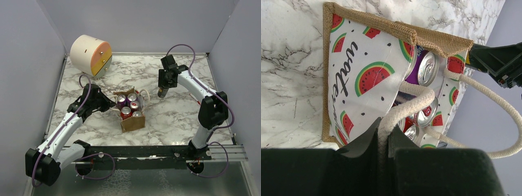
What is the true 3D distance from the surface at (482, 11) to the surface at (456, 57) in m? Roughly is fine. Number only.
0.48
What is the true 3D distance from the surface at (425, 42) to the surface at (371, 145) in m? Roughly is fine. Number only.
0.11
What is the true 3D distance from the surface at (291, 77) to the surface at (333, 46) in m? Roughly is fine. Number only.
0.07
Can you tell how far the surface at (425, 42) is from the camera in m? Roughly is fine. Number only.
0.14
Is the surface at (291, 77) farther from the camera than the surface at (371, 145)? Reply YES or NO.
YES
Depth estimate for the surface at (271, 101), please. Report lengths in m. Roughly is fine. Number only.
0.21
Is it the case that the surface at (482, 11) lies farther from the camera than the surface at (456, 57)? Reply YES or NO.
YES
